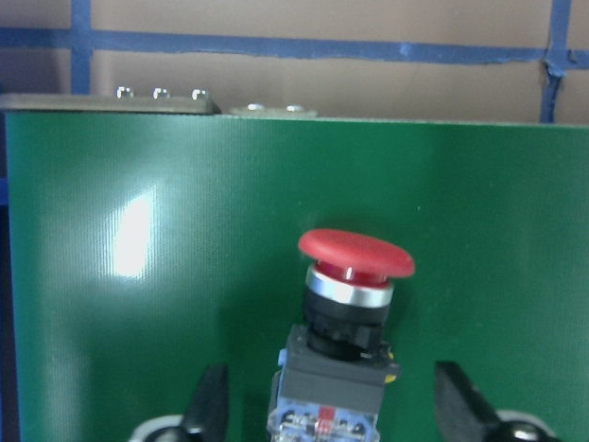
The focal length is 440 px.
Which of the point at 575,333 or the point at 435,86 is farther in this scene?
the point at 435,86

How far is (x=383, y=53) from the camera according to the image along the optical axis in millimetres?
228

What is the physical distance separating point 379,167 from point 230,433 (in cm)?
11.8

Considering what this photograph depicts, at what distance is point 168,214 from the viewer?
0.543ft

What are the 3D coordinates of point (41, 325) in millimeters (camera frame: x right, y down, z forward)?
(-97, 40, 168)

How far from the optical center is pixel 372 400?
0.147m

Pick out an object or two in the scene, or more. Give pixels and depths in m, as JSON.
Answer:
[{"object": "red-capped button", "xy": [356, 256], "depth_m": 0.147}]

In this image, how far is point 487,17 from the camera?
0.227m

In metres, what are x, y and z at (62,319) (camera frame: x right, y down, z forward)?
(-0.089, 0.038, 0.168)

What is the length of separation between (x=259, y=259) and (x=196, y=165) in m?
0.043

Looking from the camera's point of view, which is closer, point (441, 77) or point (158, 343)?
point (158, 343)

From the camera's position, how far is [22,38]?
0.226 metres

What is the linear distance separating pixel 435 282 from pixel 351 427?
0.202 feet

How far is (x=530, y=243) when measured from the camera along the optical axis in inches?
6.60

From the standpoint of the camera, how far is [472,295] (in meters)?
0.170

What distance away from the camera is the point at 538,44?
0.228 metres

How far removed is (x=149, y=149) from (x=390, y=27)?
142 millimetres

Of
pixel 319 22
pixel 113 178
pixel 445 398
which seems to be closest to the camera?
pixel 445 398
